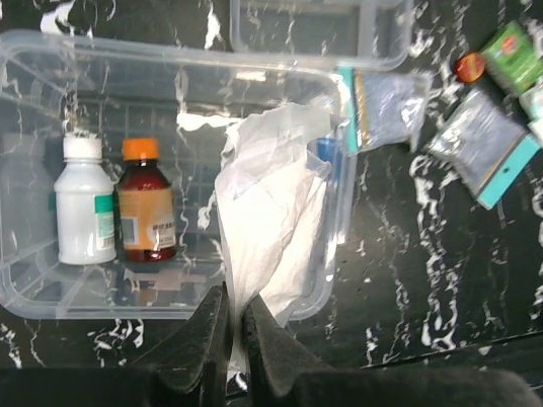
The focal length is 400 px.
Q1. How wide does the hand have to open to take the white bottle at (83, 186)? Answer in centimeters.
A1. 4.2 cm

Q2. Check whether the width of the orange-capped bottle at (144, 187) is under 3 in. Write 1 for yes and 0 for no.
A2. 1

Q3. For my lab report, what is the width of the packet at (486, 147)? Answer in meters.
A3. 0.071 m

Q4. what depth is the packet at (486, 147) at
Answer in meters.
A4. 0.380 m

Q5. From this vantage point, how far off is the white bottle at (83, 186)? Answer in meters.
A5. 0.305 m

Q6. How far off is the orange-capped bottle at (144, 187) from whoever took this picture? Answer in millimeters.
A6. 312 mm

